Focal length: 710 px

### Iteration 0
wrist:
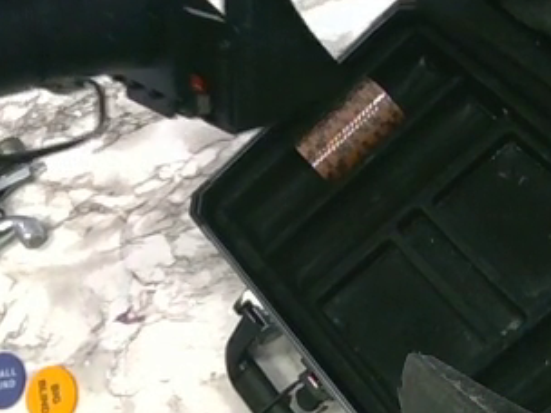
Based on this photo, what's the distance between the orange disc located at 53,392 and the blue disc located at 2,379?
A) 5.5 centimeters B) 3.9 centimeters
A) 5.5 centimeters


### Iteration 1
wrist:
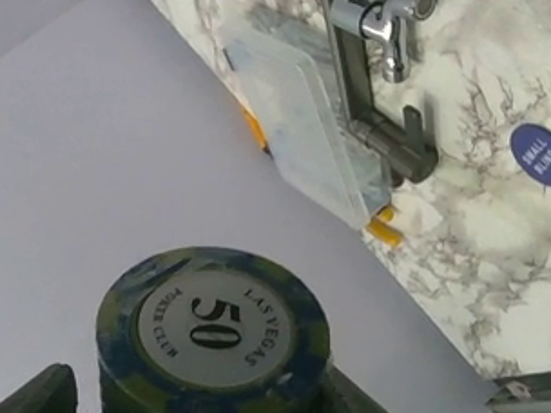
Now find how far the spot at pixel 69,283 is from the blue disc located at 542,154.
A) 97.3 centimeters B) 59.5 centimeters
B) 59.5 centimeters

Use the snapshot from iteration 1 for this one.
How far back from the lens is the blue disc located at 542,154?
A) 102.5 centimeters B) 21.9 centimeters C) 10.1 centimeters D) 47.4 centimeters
D) 47.4 centimeters

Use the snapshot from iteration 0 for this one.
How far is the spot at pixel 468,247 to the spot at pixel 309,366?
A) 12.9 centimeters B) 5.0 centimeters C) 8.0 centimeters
A) 12.9 centimeters

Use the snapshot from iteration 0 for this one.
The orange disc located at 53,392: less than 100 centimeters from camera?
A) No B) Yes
B) Yes

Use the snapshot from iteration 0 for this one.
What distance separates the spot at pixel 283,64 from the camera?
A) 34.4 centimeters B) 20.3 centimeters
A) 34.4 centimeters

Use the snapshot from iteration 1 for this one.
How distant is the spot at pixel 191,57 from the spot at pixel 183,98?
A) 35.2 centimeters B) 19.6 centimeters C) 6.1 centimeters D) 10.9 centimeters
C) 6.1 centimeters

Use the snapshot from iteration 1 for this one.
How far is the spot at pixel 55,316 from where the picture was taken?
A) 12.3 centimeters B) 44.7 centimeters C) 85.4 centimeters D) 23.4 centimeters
C) 85.4 centimeters

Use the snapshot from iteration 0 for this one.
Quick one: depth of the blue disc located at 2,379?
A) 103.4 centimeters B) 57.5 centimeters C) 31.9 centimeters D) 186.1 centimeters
B) 57.5 centimeters

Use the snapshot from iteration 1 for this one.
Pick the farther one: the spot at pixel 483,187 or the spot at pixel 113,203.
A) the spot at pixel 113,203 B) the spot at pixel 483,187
A) the spot at pixel 113,203

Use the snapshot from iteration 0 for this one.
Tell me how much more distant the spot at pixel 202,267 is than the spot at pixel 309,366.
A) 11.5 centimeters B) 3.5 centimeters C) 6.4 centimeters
A) 11.5 centimeters

